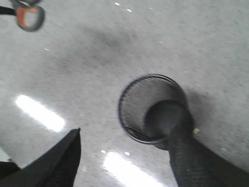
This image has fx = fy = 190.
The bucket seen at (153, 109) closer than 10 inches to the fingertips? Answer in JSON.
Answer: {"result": true}
